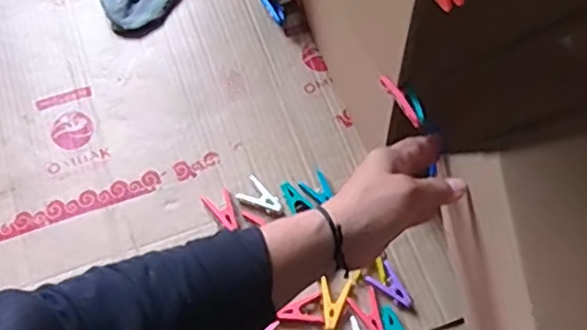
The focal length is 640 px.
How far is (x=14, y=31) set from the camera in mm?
772

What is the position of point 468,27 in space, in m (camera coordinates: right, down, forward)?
(0.141, -0.111, 0.508)

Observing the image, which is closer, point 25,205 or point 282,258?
point 282,258

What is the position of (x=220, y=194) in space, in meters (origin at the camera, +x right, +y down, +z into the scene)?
(-0.079, 0.032, 0.696)

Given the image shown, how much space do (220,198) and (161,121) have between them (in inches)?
4.69

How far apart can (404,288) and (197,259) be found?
30.3 cm

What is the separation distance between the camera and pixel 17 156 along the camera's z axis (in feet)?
2.359

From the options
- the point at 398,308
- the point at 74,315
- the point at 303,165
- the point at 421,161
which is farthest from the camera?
the point at 303,165

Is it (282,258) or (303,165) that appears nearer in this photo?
(282,258)

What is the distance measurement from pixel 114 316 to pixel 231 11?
50.5cm

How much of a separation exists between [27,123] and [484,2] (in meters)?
0.513

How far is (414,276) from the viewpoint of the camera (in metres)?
0.660

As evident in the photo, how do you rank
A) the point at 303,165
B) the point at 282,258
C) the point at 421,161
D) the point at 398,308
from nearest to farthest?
the point at 282,258 < the point at 421,161 < the point at 398,308 < the point at 303,165

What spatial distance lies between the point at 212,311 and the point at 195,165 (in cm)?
33.2

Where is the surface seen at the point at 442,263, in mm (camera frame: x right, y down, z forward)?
(157, 104, 662)

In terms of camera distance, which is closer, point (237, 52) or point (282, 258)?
point (282, 258)

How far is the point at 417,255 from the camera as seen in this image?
66.8 cm

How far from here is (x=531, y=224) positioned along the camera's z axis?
0.412 metres

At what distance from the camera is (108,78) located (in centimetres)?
75.2

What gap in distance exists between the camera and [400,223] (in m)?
0.446

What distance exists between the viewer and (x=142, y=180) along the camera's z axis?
706mm

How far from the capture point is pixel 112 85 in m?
0.750

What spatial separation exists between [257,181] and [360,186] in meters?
0.270
